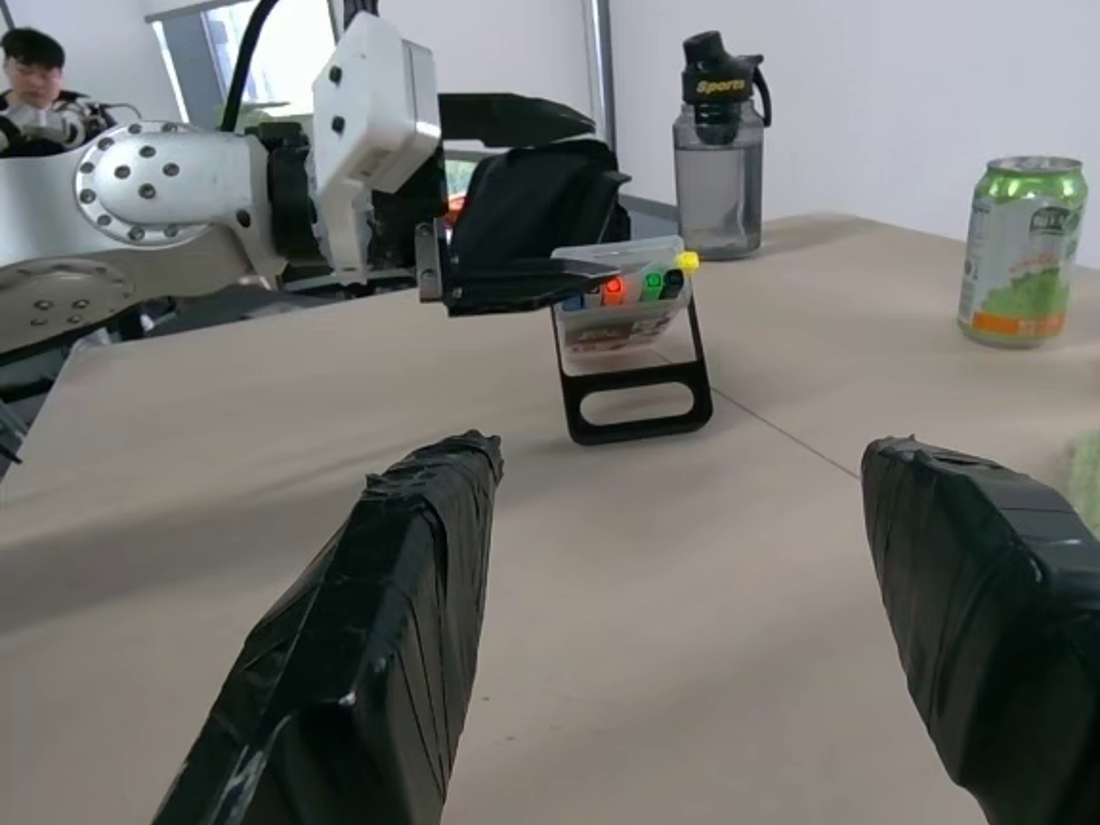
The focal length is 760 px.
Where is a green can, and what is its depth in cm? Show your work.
Location: (1028, 197)
Edge pixels: (1009, 347), (1035, 158)
Size in pixels = √((1035 − 1009)² + (347 − 158)²) = 191 px
Real size ≈ 11.1 cm
Depth = focal length × real size ÷ size in pixels = 760 × 11.1 ÷ 191 = 44.2 cm
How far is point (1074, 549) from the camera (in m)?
0.065
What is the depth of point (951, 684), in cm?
7.3
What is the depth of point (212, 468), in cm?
40.4
